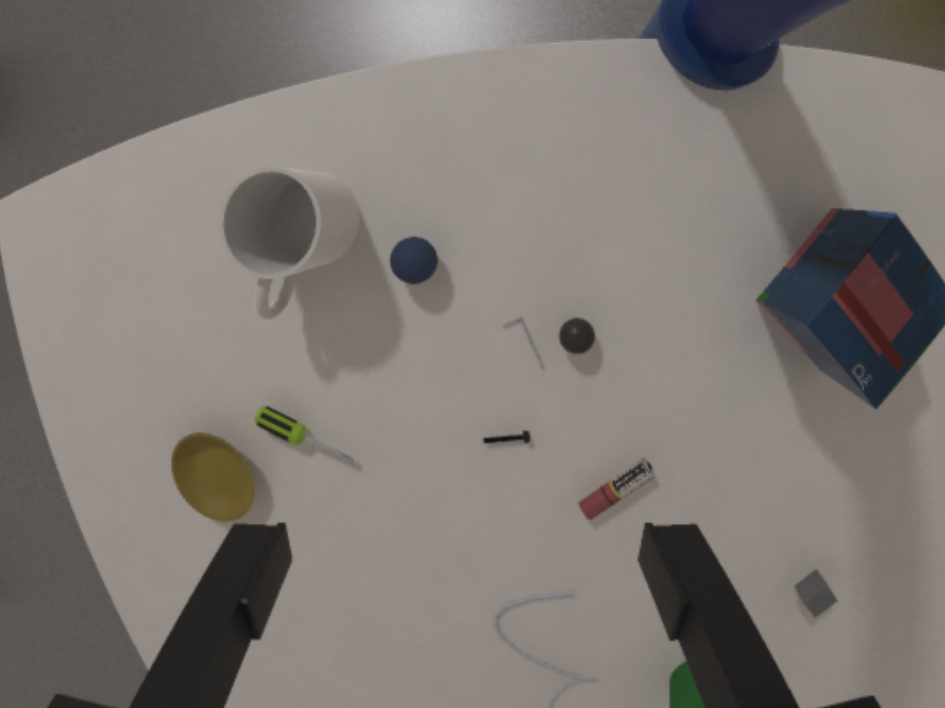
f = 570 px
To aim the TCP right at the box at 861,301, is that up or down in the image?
up
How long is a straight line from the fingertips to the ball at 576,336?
290 mm
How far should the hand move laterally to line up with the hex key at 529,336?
right 47 mm
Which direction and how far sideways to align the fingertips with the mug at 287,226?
left 137 mm
